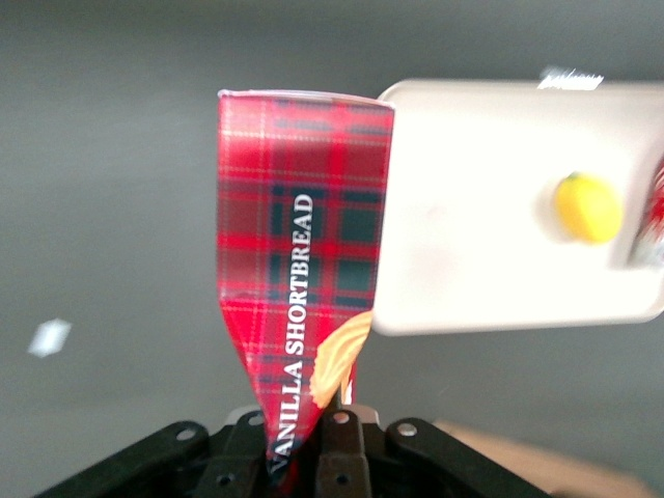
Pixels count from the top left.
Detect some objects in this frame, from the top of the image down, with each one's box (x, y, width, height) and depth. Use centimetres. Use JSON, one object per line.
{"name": "white tray", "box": [375, 81, 289, 254], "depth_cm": 45.2}
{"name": "red package", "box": [217, 91, 176, 383], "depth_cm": 9.7}
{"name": "yellow lemon", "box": [554, 173, 70, 71], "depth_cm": 41.8}

